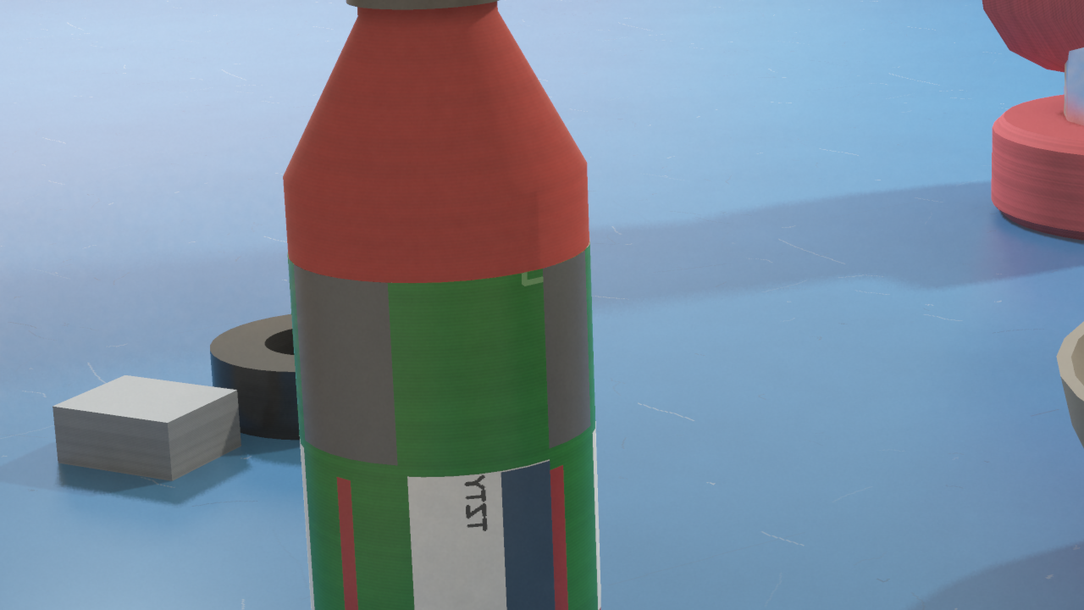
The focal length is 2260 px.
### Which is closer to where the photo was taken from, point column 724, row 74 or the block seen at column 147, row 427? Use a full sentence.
Of the block seen at column 147, row 427 and point column 724, row 74, the one nearer the lens is the block seen at column 147, row 427.

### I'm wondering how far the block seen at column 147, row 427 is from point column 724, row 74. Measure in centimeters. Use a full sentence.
The distance separating point column 724, row 74 and the block seen at column 147, row 427 is roughly 63.3 cm.

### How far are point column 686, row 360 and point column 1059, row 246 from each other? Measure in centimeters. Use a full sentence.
A string stretched from point column 686, row 360 to point column 1059, row 246 would measure 18.3 cm.

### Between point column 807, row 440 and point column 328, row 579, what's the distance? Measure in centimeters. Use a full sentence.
Measured point to point, point column 807, row 440 and point column 328, row 579 are 19.3 cm apart.

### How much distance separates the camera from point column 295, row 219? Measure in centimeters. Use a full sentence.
Relative to the camera, point column 295, row 219 sits at a depth of 41.6 cm.

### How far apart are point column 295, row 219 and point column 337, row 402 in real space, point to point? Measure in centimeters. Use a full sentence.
The vector from point column 295, row 219 to point column 337, row 402 has a length of 3.5 cm.

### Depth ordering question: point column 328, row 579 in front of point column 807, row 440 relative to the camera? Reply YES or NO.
YES.

